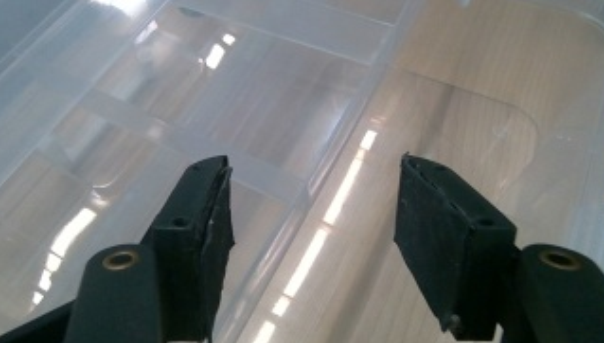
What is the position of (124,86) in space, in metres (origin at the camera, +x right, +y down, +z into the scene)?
(-0.163, -0.078, 0.363)

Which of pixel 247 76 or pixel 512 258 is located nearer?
pixel 512 258

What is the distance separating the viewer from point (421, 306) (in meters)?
0.264

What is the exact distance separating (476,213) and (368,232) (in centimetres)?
21.2

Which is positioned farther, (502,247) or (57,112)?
(57,112)

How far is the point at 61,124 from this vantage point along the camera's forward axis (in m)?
0.347

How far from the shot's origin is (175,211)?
3.13 inches

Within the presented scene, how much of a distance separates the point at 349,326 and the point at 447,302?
191 millimetres

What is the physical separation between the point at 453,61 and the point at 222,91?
0.199 m

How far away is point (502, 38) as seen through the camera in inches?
14.37

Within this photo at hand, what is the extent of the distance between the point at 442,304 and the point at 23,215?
332 millimetres

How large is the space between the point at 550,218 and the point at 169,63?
33.0 centimetres

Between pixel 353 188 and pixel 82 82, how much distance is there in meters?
0.268

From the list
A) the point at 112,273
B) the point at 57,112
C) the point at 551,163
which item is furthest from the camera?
the point at 57,112

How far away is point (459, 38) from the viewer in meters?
0.369

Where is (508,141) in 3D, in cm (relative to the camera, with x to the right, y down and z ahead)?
(15.3, -2.3, 31.6)

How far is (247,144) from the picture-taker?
12.85 inches

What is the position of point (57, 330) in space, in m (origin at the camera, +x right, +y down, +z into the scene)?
(-0.040, 0.026, 0.065)

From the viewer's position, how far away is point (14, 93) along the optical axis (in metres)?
0.365

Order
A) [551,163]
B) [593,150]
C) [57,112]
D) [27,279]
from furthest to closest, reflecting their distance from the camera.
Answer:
1. [57,112]
2. [551,163]
3. [27,279]
4. [593,150]

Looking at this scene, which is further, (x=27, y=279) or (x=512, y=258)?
(x=27, y=279)

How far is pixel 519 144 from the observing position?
314 mm

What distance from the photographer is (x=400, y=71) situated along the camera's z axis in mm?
354
